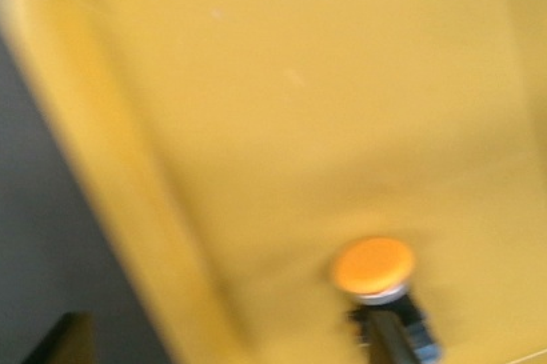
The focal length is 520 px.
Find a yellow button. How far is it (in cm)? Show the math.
Position in the image: (375, 264)
Opposite edges: (332, 276), (412, 256)
Span in pixels = √((412 − 332)² + (276 − 256)²) = 82 px
Actual span ≈ 4.0 cm
Distance from the camera = focal length × actual span ÷ span in pixels = 520 × 4.0 ÷ 82 = 25.4 cm
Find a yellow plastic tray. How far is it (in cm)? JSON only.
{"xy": [295, 44], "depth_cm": 24.0}
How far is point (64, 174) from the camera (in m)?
0.256
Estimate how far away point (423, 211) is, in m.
0.270
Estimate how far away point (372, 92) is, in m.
0.250
